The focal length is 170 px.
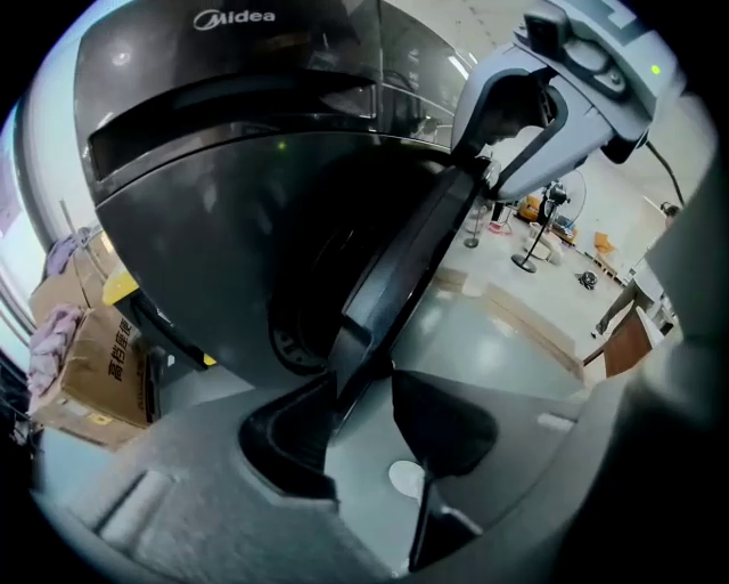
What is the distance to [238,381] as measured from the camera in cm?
58.5

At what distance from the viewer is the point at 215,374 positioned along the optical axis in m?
0.58
